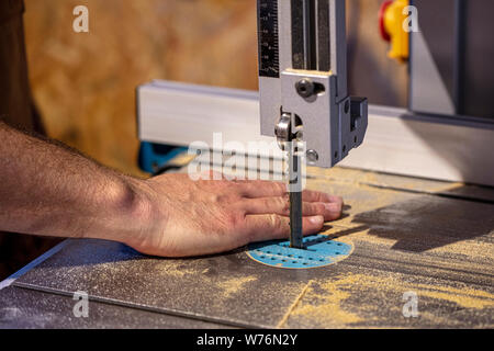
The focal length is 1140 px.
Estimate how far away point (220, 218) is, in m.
0.937
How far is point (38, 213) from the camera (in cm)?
88.5
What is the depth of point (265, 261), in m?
0.912
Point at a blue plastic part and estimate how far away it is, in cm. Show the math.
Position in the image: (299, 257)
Endpoints: (248, 255), (352, 249)
Span in the image = sqrt((352 - 248)^2 + (255 - 249)^2) = 104 px
Actual span ≈ 8.5 cm
Distance = focal length * actual span / span in the image = 1140 * 8.5 / 104 = 93.2 cm
